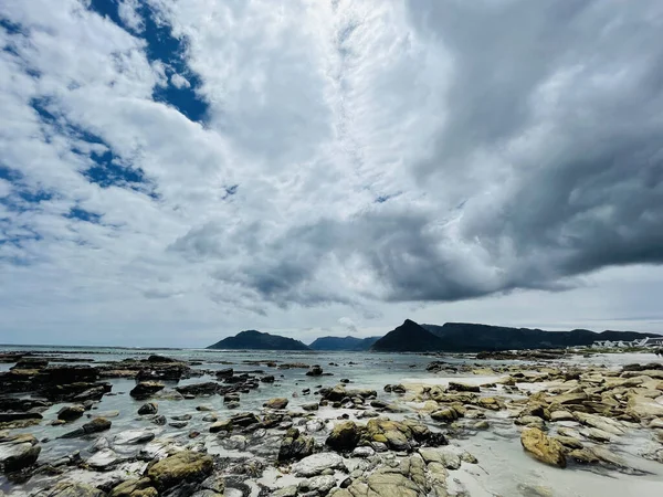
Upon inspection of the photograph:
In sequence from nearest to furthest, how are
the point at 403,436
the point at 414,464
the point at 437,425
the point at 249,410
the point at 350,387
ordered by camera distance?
the point at 414,464, the point at 403,436, the point at 437,425, the point at 249,410, the point at 350,387

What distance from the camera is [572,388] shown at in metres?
30.9

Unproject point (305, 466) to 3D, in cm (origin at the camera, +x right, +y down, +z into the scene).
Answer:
(-108, 912, 1325)

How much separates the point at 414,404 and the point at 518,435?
11187 millimetres

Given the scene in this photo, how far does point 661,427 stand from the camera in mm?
18609

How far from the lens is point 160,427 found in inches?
804

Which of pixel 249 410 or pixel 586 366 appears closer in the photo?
pixel 249 410

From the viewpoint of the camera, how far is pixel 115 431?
1942 centimetres

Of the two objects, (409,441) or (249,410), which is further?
(249,410)

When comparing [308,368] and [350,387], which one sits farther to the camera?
[308,368]

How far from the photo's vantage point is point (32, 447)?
14422mm

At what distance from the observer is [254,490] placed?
37.9ft

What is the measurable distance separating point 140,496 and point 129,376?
170 ft

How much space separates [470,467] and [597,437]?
8951 mm

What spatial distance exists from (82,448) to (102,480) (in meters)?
5.88

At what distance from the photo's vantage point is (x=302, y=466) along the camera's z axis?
13273 mm

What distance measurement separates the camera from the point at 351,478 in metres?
11.9

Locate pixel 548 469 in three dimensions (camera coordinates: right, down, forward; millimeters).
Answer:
(8941, 9123, 13062)

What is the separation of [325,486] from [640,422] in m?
21.6

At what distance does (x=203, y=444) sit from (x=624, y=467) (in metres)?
19.1

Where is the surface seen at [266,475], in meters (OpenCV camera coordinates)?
(-2.62, 9.20, 12.85)

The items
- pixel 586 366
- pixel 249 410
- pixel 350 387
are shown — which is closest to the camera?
pixel 249 410

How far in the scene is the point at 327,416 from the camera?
23875 mm
